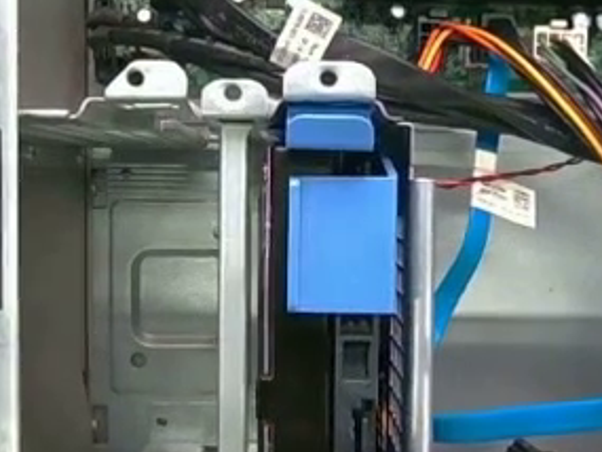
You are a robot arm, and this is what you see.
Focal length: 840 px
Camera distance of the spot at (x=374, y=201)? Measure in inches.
6.3 inches
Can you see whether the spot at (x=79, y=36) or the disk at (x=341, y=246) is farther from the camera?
The spot at (x=79, y=36)
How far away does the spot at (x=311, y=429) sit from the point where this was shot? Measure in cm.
16.8 centimeters
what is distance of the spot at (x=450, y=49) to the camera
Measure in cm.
27.8 centimeters
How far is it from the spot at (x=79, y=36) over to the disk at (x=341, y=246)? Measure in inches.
6.3 inches
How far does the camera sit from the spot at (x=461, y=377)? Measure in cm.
32.5 centimeters
